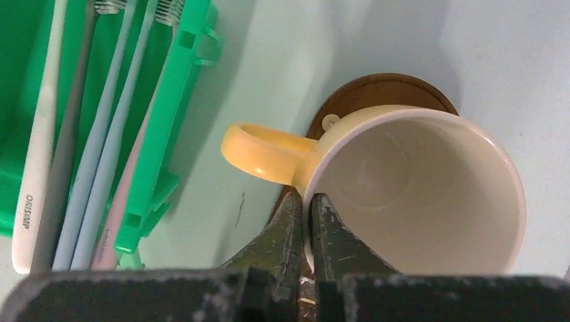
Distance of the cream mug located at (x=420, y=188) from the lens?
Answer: 18.8 centimetres.
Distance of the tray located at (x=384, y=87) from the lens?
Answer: 22.8 centimetres.
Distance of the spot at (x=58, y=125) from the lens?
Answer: 23.0 centimetres.
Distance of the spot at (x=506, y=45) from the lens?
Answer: 24.9 centimetres.
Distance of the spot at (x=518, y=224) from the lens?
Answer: 13.9 centimetres.
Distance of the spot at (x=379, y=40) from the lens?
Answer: 24.9 centimetres.
